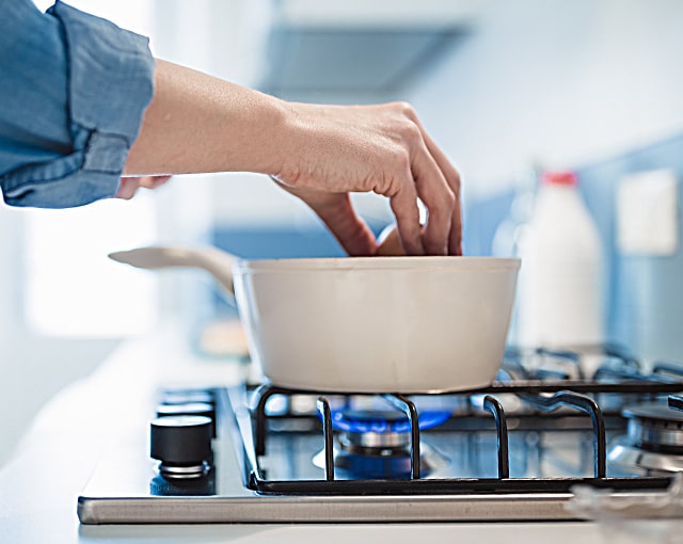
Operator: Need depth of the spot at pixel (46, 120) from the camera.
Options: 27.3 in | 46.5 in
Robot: 27.3 in
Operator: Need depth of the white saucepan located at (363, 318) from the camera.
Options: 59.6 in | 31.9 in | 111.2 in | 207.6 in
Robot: 31.9 in
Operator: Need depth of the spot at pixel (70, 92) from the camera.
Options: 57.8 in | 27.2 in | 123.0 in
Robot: 27.2 in
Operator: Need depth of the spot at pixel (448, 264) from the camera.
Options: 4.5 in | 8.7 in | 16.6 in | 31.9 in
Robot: 31.9 in
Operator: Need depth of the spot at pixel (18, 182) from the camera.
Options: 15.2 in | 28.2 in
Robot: 28.2 in
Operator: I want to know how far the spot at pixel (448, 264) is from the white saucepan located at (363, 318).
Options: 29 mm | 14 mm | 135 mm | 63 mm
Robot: 63 mm
